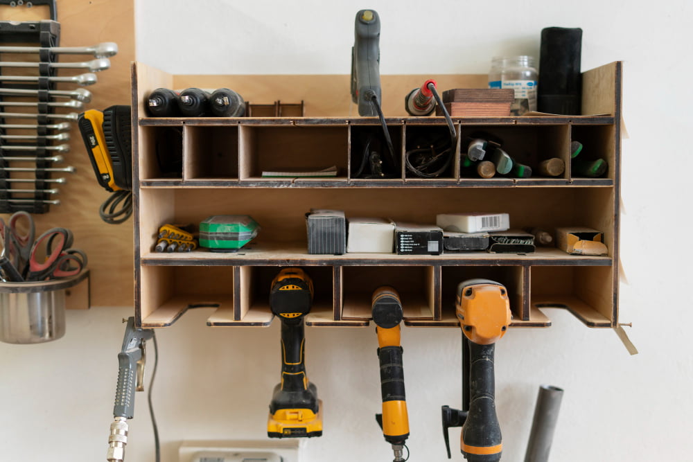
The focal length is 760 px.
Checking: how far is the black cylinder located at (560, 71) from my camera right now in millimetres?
approximately 957 mm
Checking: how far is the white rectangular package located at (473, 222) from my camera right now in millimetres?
approximately 918 mm
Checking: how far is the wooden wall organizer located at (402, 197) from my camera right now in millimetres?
approximately 1017 mm
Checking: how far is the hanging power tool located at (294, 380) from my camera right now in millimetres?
approximately 944 mm
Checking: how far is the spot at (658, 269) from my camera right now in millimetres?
approximately 1022 mm
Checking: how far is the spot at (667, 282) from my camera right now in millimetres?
approximately 1022 mm
